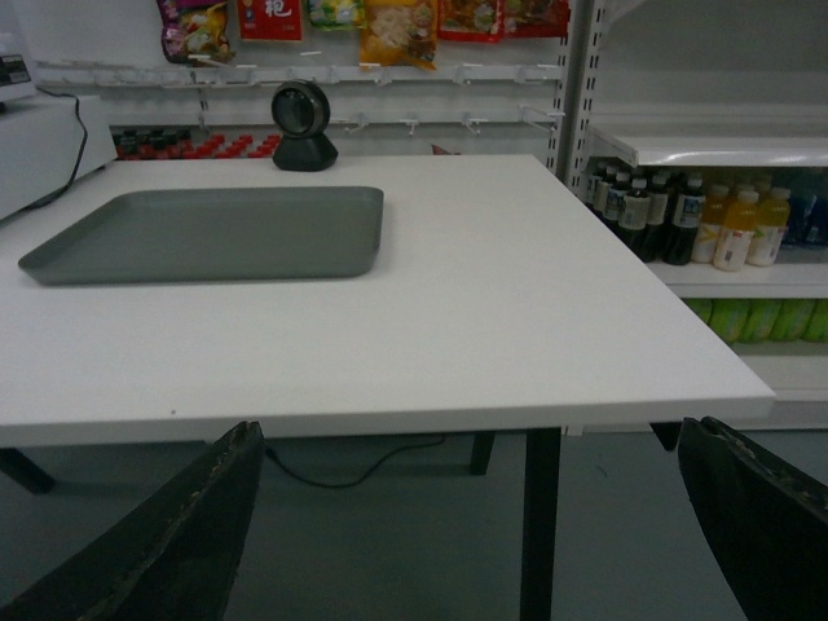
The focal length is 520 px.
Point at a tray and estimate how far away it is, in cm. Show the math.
Location: (96, 249)
Edge pixels: (50, 239), (380, 230)
Apparent size = sqrt((380 - 50)**2 + (239 - 230)**2) = 330 px
True size ~ 36.2 cm
Depth = focal length * true size / apparent size = 520 * 36.2 / 330 = 57.0 cm
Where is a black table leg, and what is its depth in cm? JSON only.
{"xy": [536, 443], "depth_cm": 65.8}
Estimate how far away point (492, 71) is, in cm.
128.9
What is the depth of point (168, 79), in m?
1.271
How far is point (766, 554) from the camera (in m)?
0.079
